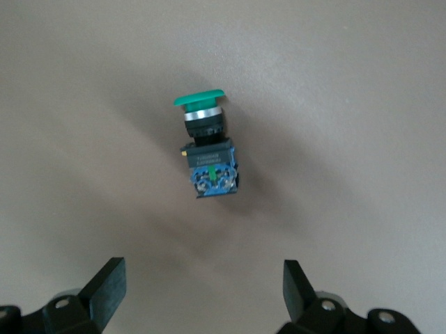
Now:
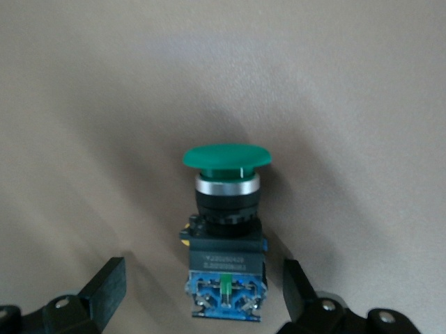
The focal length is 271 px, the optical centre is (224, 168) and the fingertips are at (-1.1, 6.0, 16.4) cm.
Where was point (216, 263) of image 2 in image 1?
[203, 160]
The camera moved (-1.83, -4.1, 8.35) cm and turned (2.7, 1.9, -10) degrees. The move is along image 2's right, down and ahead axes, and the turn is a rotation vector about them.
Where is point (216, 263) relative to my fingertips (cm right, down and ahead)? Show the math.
Same point in image 1: (203, 160)
Lens distortion: small
Corrected for the turn = (203, 160) rotated by (-2.7, -1.9, 10) degrees = (195, 168)
Parallax in y = 168 - 263 = -95 px
Pixels from centre = 168 - 168 = 0 px
Depth = (focal length · move down - pixels from centre · move ahead) / parallax = (271 · (-4.1) - 0 · 8.35) / (-95) = (-1111.1 - 0) / (-95) = -1111.1 / (-95) = 11.7 cm
Right of the camera = (x - centre x) · depth / focal length = (216 - 224) · 11.7 / 271 = -0.3 cm
Down from the camera = (y - centre y) · depth / focal length = (263 - 168) · 11.7 / 271 = 4.1 cm
Offset = (right, down, depth) - fingertips = (-0.3, 4.1, 11.7) - (-1.1, 6.0, 16.4) = (0.8, -1.9, -4.7) cm
Between the fingers? no
